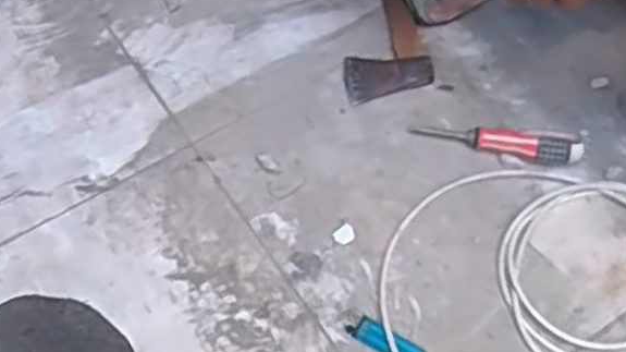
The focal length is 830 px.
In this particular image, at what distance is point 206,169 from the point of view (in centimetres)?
87.1

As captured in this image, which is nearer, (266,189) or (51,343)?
(51,343)

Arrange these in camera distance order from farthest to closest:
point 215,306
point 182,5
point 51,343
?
1. point 182,5
2. point 215,306
3. point 51,343

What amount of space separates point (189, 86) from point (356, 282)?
0.966 ft

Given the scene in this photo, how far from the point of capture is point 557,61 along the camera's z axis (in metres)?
0.97

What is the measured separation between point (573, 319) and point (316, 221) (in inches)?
10.53

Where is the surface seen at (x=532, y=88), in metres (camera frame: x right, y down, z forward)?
(0.249, -0.099, 0.949)

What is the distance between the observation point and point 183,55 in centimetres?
94.2

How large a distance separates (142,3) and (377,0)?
0.28 metres

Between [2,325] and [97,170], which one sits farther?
[97,170]

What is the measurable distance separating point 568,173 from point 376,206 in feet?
0.68

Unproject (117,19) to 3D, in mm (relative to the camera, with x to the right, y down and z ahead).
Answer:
(-230, -184, 966)

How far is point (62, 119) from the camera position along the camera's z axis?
2.935 ft

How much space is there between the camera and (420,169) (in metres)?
0.88

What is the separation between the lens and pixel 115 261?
81.6 cm

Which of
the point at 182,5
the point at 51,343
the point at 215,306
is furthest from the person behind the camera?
the point at 182,5

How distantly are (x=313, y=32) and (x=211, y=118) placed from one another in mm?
170

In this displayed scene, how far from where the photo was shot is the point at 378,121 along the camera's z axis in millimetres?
910

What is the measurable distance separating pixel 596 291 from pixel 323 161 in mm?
301

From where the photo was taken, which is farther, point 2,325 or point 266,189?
point 266,189

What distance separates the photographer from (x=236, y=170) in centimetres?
87.1

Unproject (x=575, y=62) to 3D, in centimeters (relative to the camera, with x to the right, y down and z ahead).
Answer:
(30.2, -13.0, 96.6)

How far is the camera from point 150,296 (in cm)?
80.2
